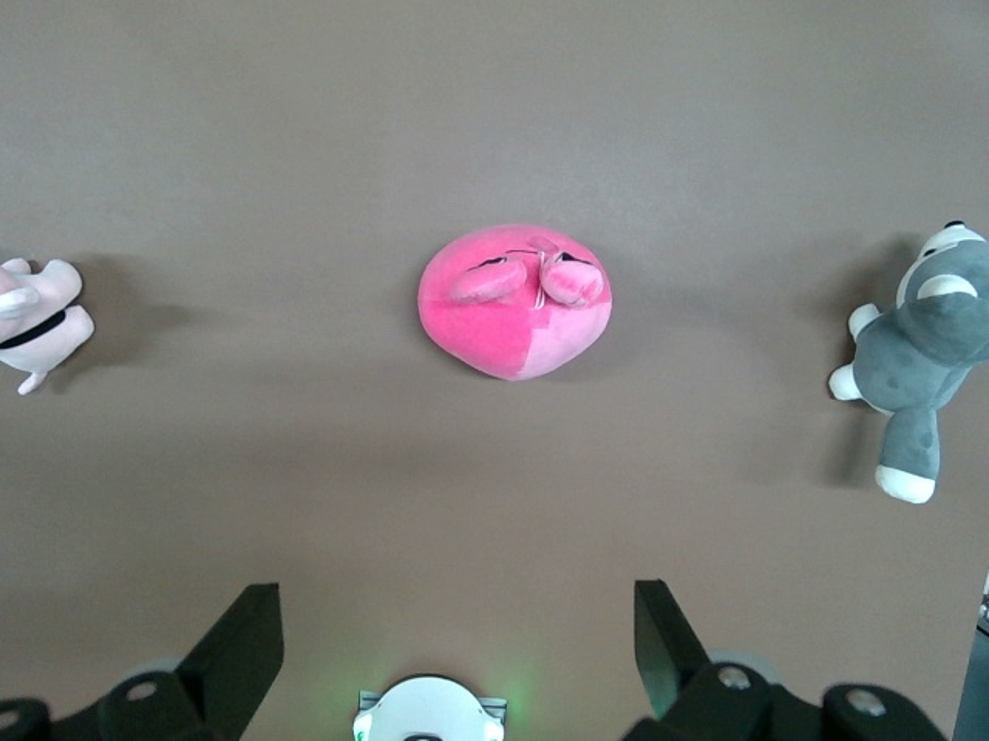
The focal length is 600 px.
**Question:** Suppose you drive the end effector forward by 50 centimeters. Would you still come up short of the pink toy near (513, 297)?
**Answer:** Nope

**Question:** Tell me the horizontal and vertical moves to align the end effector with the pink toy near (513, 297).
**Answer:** Right by 2.8 centimeters, up by 8.4 centimeters

